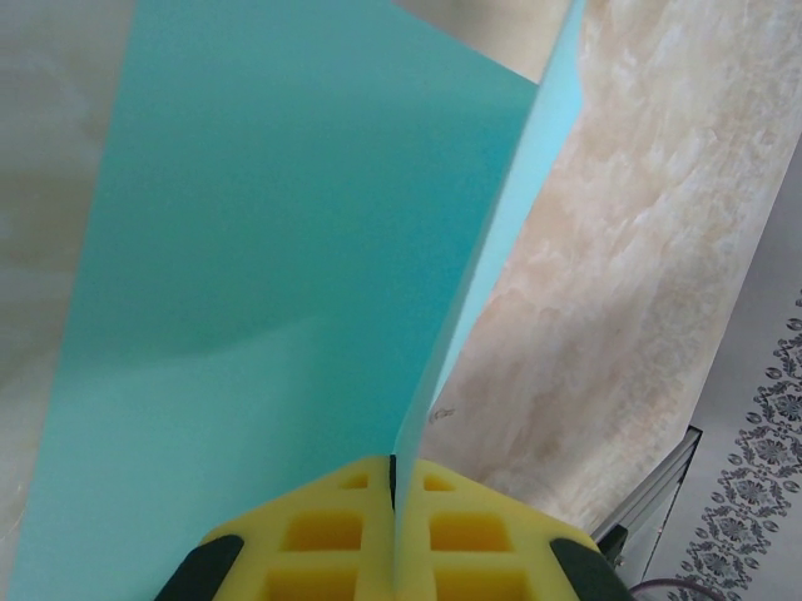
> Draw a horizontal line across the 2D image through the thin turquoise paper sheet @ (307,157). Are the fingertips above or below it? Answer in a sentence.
In the 2D image, the fingertips are below the thin turquoise paper sheet @ (307,157).
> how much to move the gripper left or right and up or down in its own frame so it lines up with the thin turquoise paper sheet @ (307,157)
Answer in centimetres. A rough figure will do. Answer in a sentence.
The in-plane displacement from the gripper axis to the thin turquoise paper sheet @ (307,157) amounts to 2 cm to the left and 5 cm up.
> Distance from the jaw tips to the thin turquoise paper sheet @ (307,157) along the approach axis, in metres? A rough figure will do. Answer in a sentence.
For the fingertips to be even with the thin turquoise paper sheet @ (307,157), the arm must advance 0.04 m.
